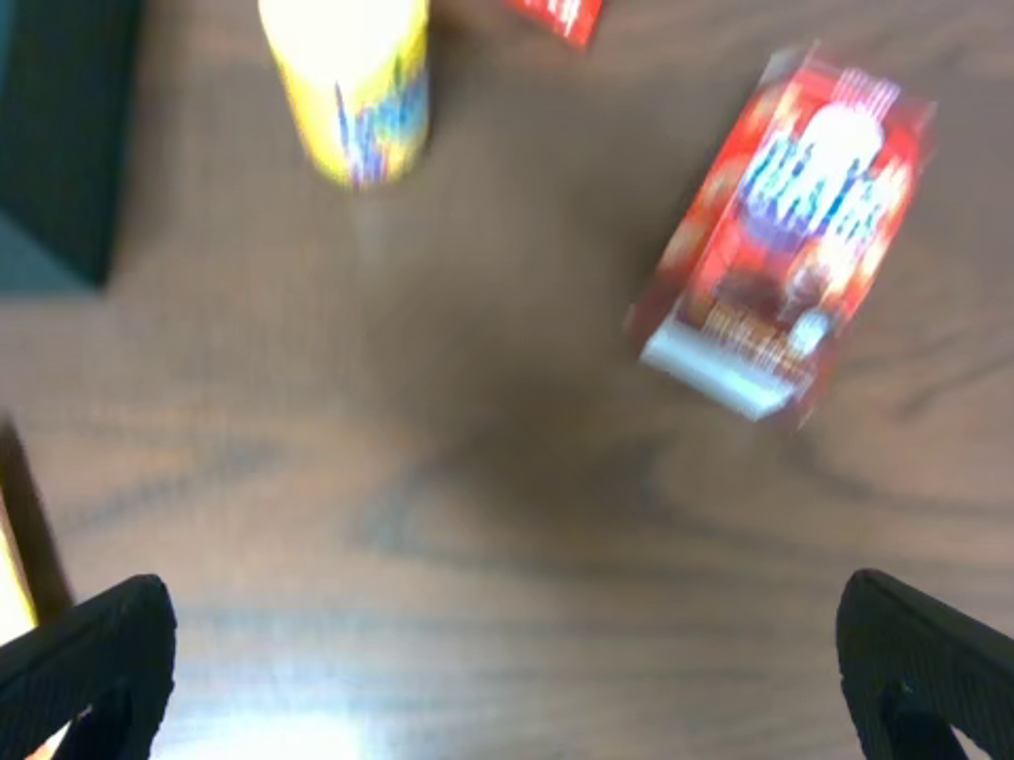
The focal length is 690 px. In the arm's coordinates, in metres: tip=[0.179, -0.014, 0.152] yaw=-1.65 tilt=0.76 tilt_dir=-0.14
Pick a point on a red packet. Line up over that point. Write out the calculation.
Red packet: pixel (765, 273)
Going straight down, the gripper lands at: (467, 617)
Error right in the picture ≈ 0.108 m
Error up in the picture ≈ 0.122 m
Picture right, in the arm's axes = (cos(yaw), sin(yaw)) = (cos(-1.65), sin(-1.65)) = (-0.079, -0.997)
Picture up, in the arm's axes = (-sin(yaw), cos(yaw)) = (0.997, -0.079)
Move = error right × picture right + error up × picture up = 0.108 × (-0.079, -0.997) + 0.122 × (0.997, -0.079) = (0.113, -0.117) m
New position = tip + move = (0.179, -0.014) + (0.113, -0.117) = (0.292, -0.131) m
Distance to move = √(0.113² + (-0.117)²) = 0.163 m
Lined up before moving (within 0.02 m)? 0.163 ≥ 0.02, so no
